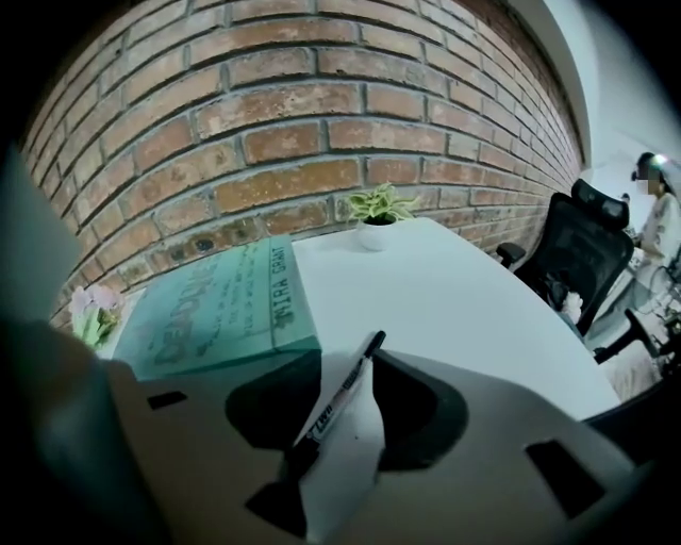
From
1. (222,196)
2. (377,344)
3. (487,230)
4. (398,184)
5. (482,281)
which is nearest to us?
(377,344)

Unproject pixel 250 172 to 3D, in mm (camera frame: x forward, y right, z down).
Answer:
(189, -138, -141)

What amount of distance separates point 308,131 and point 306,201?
4.16 inches

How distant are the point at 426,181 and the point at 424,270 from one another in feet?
0.698

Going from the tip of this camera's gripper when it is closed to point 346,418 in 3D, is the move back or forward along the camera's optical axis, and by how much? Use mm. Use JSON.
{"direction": "back", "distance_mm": 21}

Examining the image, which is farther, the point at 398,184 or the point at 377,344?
the point at 398,184

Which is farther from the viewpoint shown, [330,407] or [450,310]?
[450,310]

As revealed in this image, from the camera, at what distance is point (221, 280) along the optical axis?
0.149m

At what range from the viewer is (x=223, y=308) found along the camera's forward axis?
121 millimetres

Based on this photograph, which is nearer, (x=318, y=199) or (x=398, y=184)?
(x=318, y=199)

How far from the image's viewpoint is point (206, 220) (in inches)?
7.96

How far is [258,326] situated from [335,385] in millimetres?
72

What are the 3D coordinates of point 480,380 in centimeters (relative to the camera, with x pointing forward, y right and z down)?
(9.5, 11.1, 9.1)

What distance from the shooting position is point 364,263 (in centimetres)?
21.2

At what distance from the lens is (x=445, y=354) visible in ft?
0.370

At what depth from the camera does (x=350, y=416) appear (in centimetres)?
8.7

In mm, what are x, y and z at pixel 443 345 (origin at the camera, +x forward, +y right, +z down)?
(120, 83, 64)

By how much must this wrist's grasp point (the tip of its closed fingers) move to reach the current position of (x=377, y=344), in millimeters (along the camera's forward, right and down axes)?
(16, 32, 7)

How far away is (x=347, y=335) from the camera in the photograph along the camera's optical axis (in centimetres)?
13.5

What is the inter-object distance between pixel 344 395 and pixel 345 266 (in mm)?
147

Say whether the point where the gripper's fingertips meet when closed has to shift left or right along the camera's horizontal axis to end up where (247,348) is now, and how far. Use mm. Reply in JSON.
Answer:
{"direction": "left", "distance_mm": 61}

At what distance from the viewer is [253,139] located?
6.46 inches

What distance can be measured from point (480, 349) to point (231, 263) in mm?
279

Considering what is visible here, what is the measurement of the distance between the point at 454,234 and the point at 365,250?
179 millimetres

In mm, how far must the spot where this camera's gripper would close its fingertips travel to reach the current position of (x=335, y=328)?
35

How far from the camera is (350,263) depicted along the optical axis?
0.702 feet

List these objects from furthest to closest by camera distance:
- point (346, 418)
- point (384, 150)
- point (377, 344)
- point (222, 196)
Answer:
point (384, 150) → point (222, 196) → point (377, 344) → point (346, 418)
